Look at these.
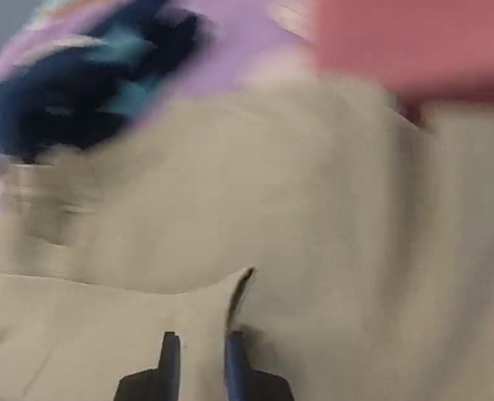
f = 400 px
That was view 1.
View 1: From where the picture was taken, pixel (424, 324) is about 13.5 centimetres away.
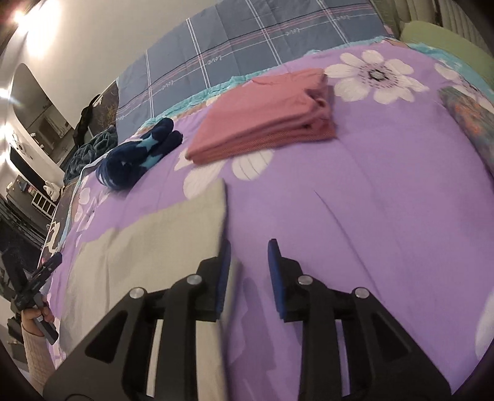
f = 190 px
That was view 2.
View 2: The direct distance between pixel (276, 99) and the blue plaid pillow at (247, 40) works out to 63.1 centimetres.
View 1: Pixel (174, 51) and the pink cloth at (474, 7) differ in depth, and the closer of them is the pink cloth at (474, 7).
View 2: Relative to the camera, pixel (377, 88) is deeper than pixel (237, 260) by 11.4 centimetres.
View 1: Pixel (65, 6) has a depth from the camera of 59.1 centimetres.
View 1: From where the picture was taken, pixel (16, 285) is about 26.4 centimetres away.
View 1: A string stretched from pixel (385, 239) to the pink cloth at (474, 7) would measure 13.6 centimetres.
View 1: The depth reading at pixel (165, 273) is 21.2 centimetres.
